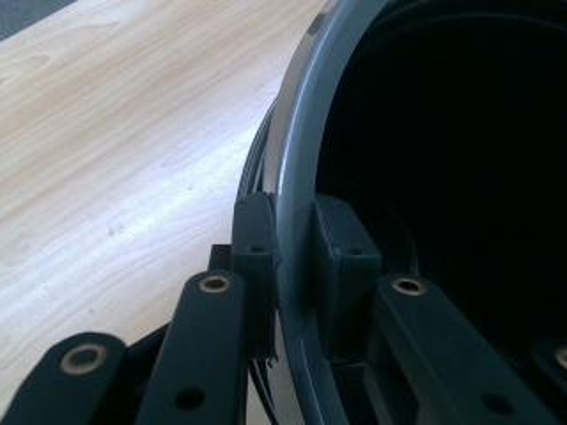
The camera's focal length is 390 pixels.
Q1. What is the distance between point (x=9, y=264) and point (x=45, y=105), measured point to point?
A: 4.6 inches
B: 3.3 inches
C: 6.6 inches
A1. C

Q2. Give the depth of point (x=36, y=38) relative to the camera.
A: 31.2 inches
B: 15.5 inches
A2. B

Q3. Under 30 inches from the camera, point (x=156, y=280)?
A: No
B: Yes
A3. B

Q4. quick check: point (x=302, y=285) or point (x=25, y=193) closer to cam?
A: point (x=25, y=193)
B: point (x=302, y=285)
A4. B

Q5. Give me the depth of point (x=9, y=264).
A: 14.0 inches
B: 21.0 inches
C: 9.3 inches
A5. A

Q6. Let me know the depth of point (x=45, y=105).
A: 8.1 inches
B: 15.2 inches
A6. B

Q7. Compute the depth of point (x=282, y=34) in camera coordinates.
A: 36.9 inches
B: 17.7 inches
A7. B

Q8. What distance separates point (x=25, y=193) from point (x=156, y=280)?
A: 6.3 inches
B: 2.4 inches
C: 3.9 inches
A8. A

